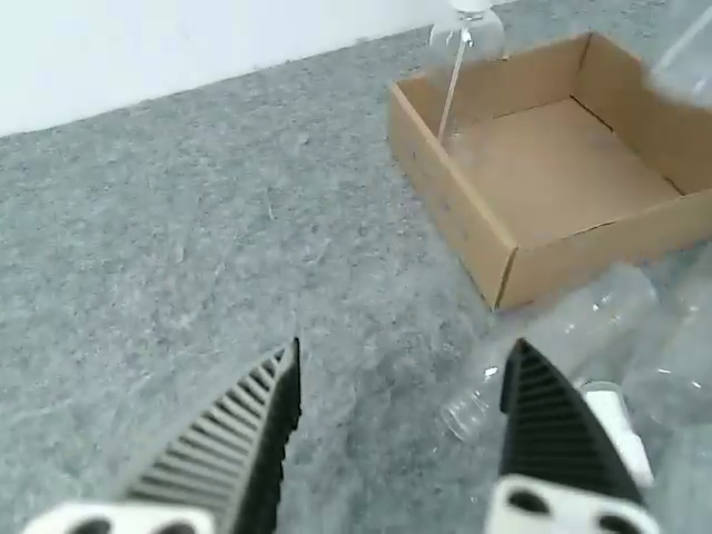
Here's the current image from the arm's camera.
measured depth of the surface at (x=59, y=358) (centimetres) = 28
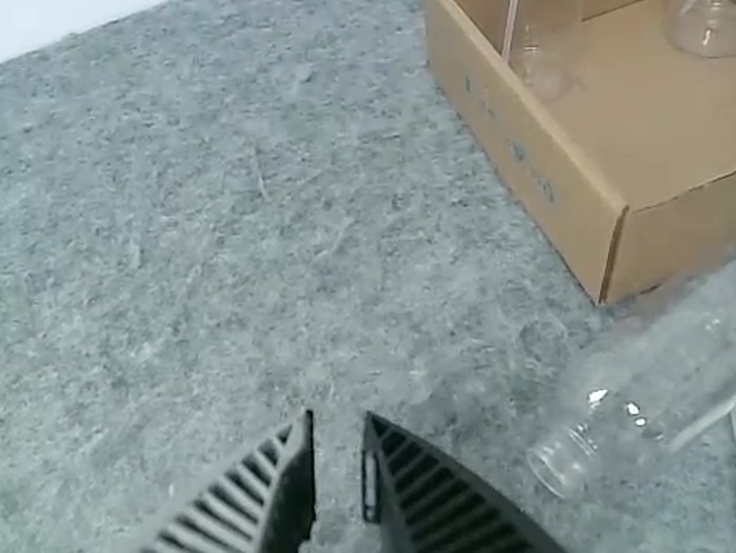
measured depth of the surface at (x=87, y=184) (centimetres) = 29
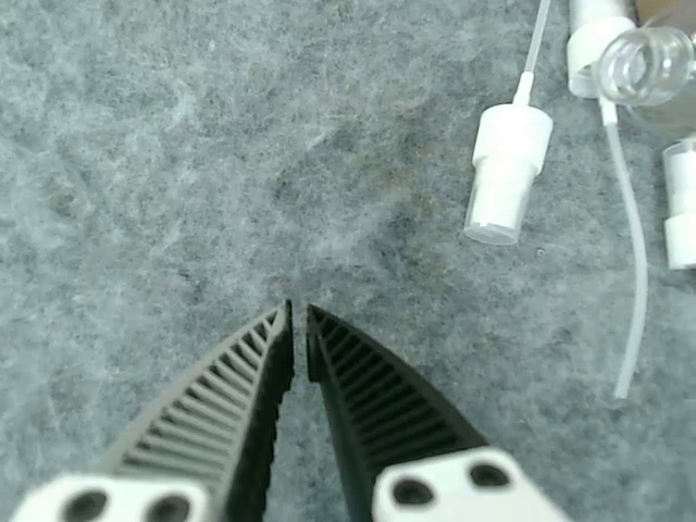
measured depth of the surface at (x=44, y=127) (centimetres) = 15
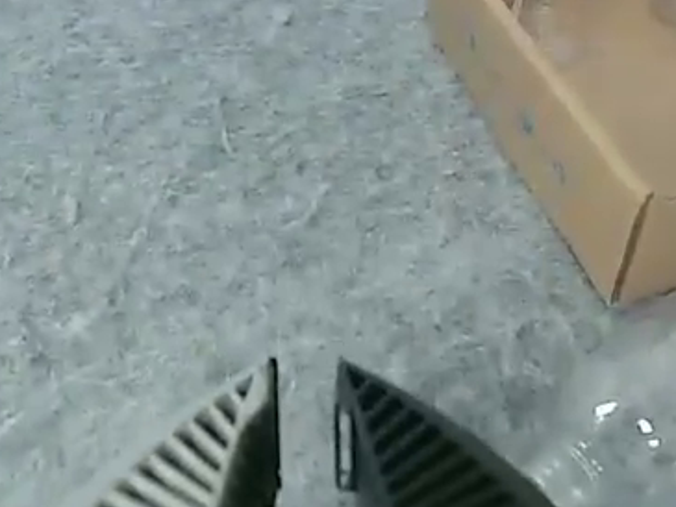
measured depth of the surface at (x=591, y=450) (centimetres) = 23
